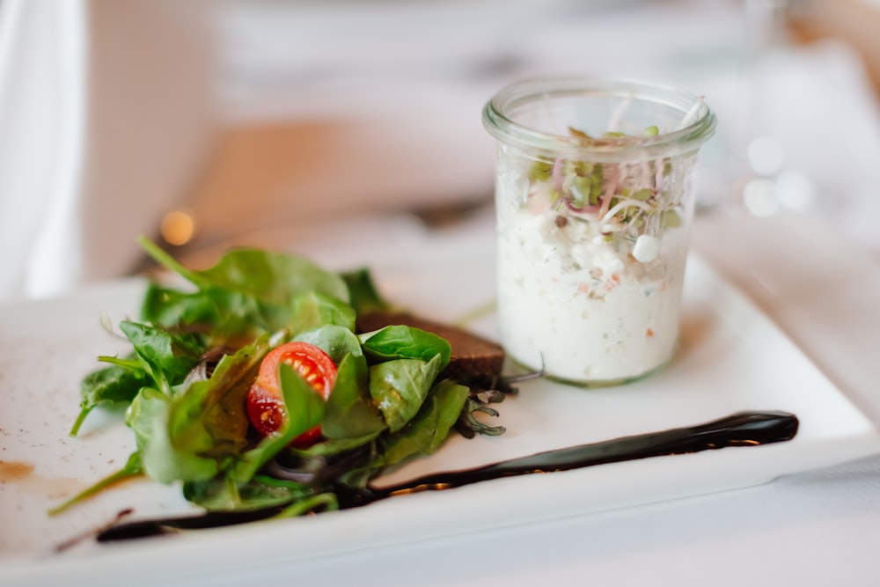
(1) I'm about to grab the halved cherry tomato. How wide is it? Measure in cm. Tell me briefly.
Solution: I'd estimate 2.7 cm.
(2) the dark sauce swirl vs the glass jar, which is bigger irl
Tell me briefly.
Solution: The dark sauce swirl, at its longest.
(3) How much jaw opening does the glass jar require? Measure in cm. Tell me briefly.
Solution: 5.3 cm, roughly.
(4) how long the salad greens at (227, 362) is? Measure in cm. Tell me briefly.
Solution: I'd say 11.0 cm.
(5) Camera distance of the halved cherry tomato? Measure in cm. Tell me briefly.
Solution: About 31.1 cm.
